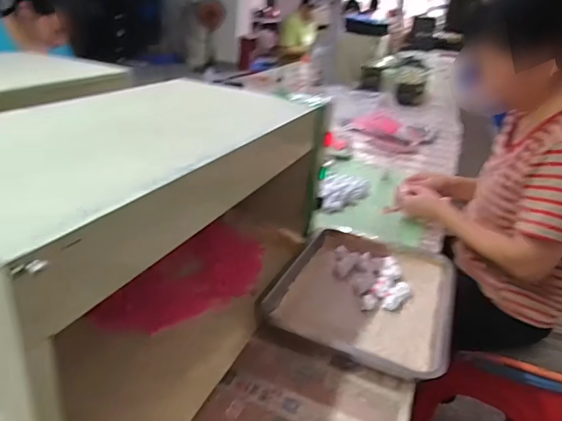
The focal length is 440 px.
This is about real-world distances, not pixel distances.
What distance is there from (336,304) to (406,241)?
0.31 metres

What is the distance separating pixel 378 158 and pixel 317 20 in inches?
32.25

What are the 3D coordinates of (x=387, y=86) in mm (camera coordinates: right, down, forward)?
(527, -615, 2192)

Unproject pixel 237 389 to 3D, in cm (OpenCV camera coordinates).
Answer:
(-5.5, 22.3, 53.9)

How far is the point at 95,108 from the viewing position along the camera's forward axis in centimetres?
54.8

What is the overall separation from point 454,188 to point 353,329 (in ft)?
1.67

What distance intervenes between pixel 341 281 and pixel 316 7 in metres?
1.52

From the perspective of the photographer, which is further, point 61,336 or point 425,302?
point 425,302

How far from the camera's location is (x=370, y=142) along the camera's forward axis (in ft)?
5.22

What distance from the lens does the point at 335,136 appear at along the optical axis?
64.58 inches

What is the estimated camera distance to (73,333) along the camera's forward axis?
53.0 centimetres

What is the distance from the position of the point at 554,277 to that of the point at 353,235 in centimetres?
38.4

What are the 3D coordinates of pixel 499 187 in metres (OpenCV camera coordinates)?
(0.422, -0.044, 0.863)

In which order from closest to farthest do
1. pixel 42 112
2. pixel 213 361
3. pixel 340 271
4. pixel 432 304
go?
pixel 42 112
pixel 213 361
pixel 432 304
pixel 340 271

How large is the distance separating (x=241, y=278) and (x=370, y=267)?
0.24 m

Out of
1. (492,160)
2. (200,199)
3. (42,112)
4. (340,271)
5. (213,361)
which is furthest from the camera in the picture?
(492,160)

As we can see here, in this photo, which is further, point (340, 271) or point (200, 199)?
point (340, 271)

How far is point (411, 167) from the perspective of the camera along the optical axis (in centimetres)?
144.2

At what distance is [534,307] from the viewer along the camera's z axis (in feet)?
2.93

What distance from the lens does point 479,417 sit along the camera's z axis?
56.86 inches

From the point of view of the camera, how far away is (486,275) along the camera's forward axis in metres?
0.94

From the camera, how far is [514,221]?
2.785ft

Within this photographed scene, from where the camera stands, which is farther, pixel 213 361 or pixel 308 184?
pixel 308 184
